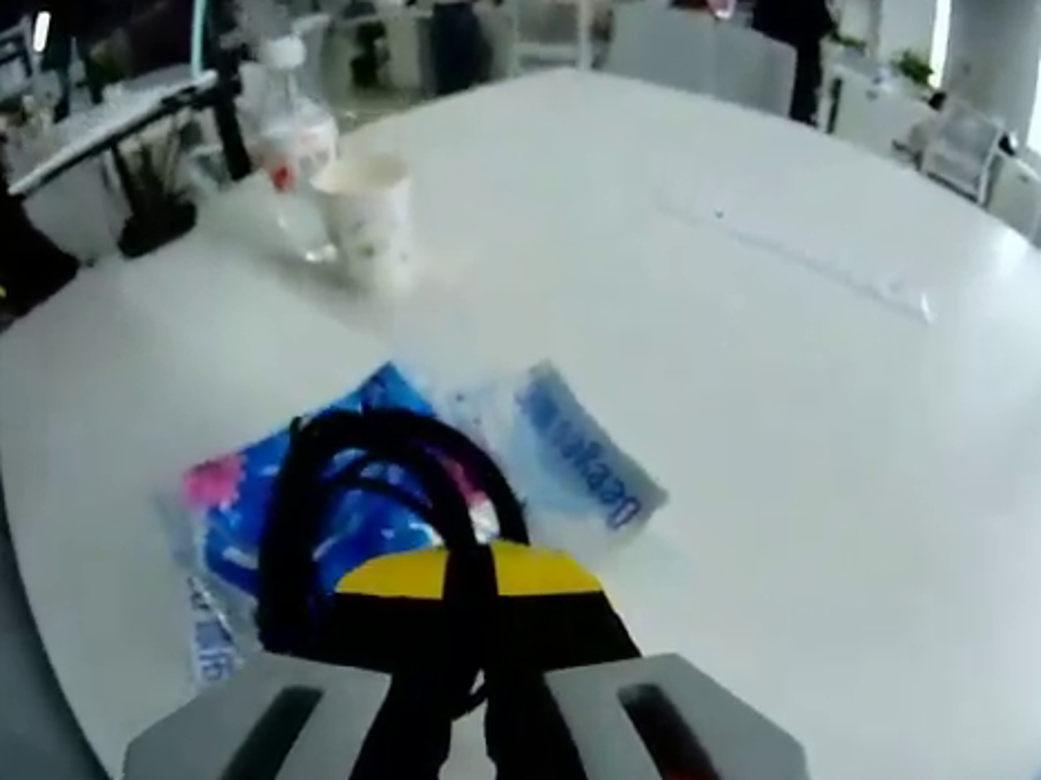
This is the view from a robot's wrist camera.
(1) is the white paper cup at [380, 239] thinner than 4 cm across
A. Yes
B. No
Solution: B.
